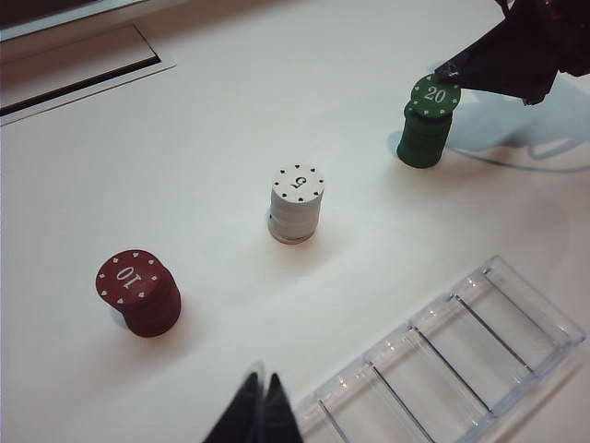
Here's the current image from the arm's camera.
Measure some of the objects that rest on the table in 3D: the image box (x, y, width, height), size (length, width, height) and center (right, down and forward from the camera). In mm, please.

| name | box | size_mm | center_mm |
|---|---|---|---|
| red poker chip stack | [96, 249, 85, 88] | [40, 37, 53] | [-99, 50, 278] |
| white poker chip stack | [267, 163, 57, 81] | [40, 36, 53] | [2, -9, 320] |

